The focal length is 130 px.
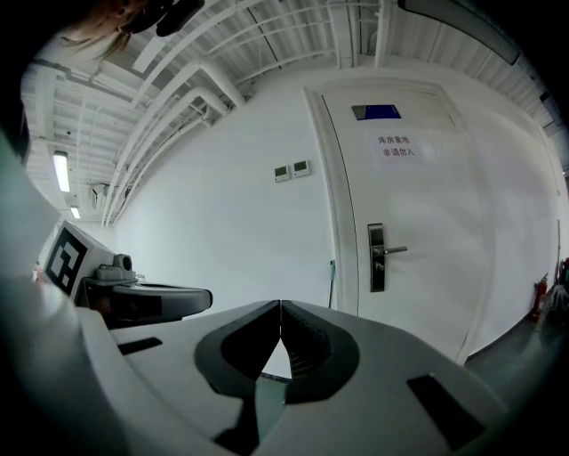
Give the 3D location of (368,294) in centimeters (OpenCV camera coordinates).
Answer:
(42.4, 32.6, 57.5)

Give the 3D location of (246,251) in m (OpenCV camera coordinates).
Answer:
(-0.226, 0.134, 0.792)

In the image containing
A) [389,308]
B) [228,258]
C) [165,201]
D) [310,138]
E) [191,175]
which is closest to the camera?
[389,308]

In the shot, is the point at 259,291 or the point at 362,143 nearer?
the point at 362,143

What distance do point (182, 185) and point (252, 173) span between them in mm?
756

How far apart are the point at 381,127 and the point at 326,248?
749 mm

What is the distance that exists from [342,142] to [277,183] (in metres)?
0.43

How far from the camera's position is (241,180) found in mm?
812

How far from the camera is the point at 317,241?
0.66 meters

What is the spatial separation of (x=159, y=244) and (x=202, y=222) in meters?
0.81

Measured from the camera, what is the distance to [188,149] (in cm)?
102.7

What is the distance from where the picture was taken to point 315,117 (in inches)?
25.54

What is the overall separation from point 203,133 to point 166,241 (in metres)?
1.10

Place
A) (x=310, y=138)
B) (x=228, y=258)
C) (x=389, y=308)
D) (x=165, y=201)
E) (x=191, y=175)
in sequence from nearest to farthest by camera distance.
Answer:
(x=389, y=308) < (x=310, y=138) < (x=228, y=258) < (x=191, y=175) < (x=165, y=201)

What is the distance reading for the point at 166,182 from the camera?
1.13 metres

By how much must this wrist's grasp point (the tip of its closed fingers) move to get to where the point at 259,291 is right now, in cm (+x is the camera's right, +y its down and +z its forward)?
(-14.4, 32.3, 65.8)

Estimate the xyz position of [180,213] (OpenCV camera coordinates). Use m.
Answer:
(-0.909, -0.142, 1.013)

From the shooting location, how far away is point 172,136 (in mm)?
1013

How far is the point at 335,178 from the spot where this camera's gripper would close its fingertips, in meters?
0.65

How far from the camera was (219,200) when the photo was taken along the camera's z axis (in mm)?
867

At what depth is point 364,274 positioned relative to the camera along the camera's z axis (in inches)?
23.14

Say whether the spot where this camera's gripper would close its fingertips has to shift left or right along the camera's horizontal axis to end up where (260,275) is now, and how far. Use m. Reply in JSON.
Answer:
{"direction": "left", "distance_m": 0.129}

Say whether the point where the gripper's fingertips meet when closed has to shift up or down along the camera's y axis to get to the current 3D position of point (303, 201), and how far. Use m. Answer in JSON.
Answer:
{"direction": "up", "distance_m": 0.198}

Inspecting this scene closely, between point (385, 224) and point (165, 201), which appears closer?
point (385, 224)

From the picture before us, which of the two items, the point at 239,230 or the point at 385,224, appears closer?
the point at 385,224

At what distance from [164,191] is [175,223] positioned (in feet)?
1.59

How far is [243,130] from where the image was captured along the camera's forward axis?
2.699ft
